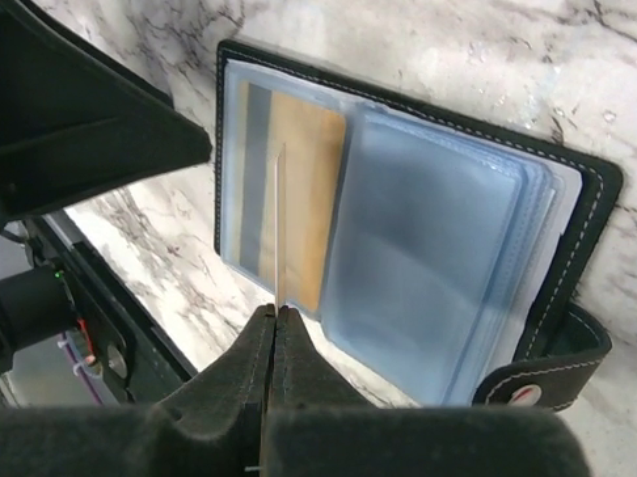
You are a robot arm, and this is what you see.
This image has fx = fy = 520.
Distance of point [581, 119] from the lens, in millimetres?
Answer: I'd say 133 mm.
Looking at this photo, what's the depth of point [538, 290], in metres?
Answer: 0.147 m from the camera.
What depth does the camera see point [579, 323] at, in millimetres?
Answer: Somewhere near 145 mm.
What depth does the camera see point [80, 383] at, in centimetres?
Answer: Somewhere near 53.9 cm.
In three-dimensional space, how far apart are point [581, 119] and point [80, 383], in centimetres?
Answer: The distance is about 55.2 cm.
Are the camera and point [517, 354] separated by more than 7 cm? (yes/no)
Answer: yes
